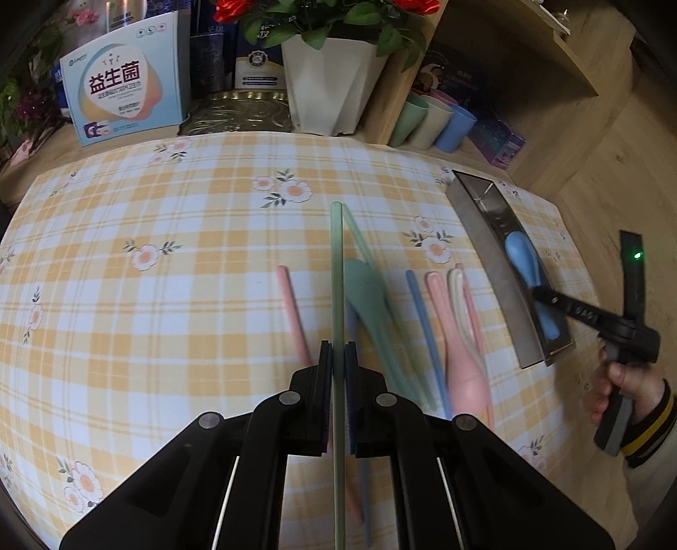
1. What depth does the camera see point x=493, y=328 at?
25.0 cm
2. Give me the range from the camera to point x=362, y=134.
42.0 cm
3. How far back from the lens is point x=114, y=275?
18.1 cm
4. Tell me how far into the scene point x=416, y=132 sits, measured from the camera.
42.8 cm
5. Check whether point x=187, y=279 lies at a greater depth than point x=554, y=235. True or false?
false
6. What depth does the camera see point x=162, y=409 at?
14.5 cm
